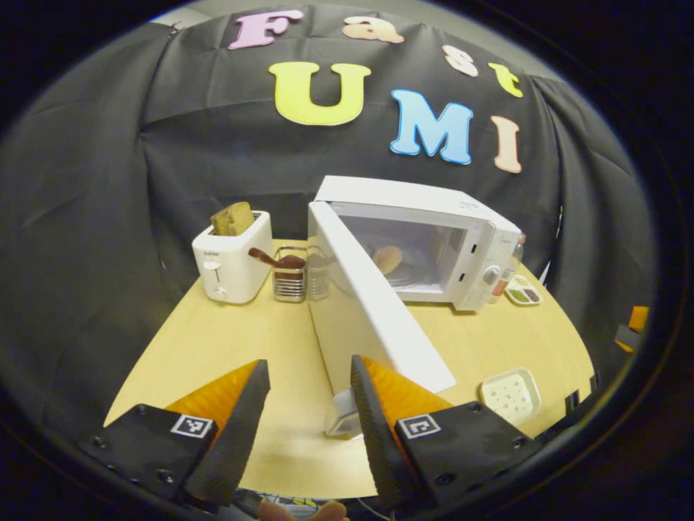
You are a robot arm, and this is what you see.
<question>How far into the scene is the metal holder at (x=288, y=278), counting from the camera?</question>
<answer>approx. 0.483 meters</answer>
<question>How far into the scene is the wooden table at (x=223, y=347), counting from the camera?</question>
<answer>approx. 0.361 meters</answer>
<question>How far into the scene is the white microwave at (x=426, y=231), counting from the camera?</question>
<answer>approx. 0.598 meters</answer>
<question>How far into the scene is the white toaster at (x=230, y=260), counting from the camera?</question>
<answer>approx. 0.407 meters</answer>
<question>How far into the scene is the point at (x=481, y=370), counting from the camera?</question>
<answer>approx. 0.368 meters</answer>
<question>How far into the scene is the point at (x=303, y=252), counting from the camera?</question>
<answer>approx. 0.528 meters</answer>
